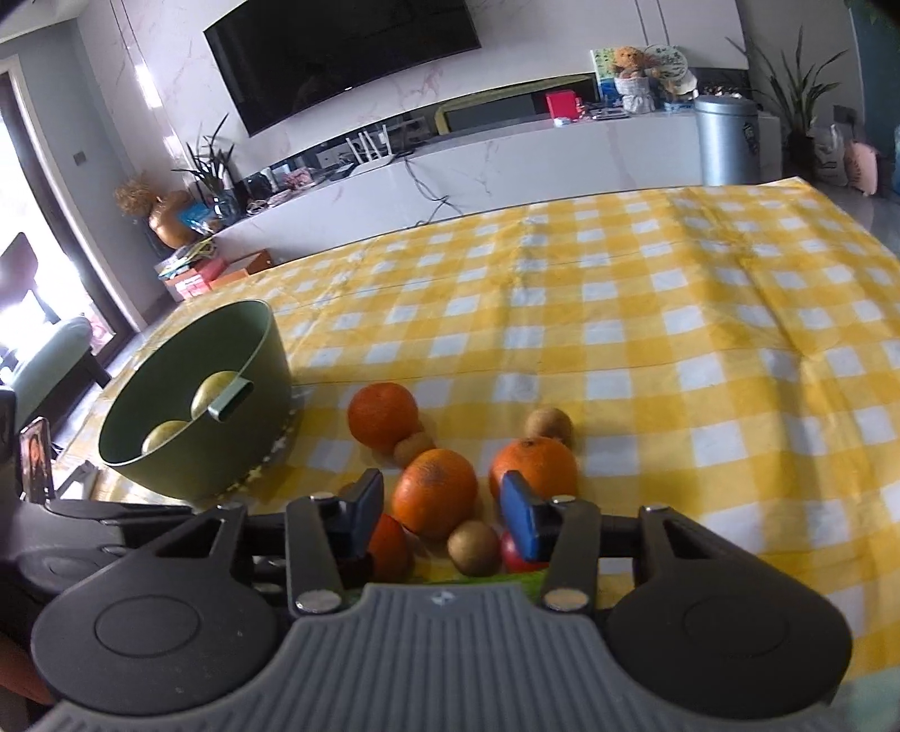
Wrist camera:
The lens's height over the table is 19.4 centimetres.
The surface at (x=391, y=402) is 3.2 centimetres above the table.
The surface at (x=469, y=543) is 2.0 centimetres above the table.
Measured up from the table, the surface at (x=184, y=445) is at 7.0 centimetres.
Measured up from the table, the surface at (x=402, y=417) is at 2.6 centimetres.
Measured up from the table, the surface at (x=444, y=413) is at 0.0 centimetres.
